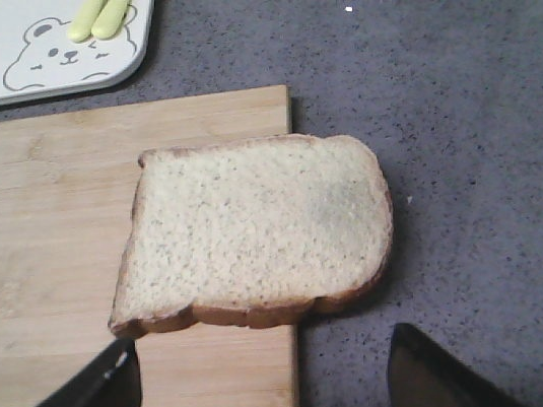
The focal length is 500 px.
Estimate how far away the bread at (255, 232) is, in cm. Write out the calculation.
Real span ≈ 13.6 cm
Edges: (127, 242), (391, 222)
Span in pixels = √((391 - 127)² + (242 - 222)²) = 265 px
Distance = focal length × real span / span in pixels = 500 × 13.6 / 265 = 25.7 cm
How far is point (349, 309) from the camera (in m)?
0.26
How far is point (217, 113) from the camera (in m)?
0.33
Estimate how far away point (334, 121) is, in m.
0.33
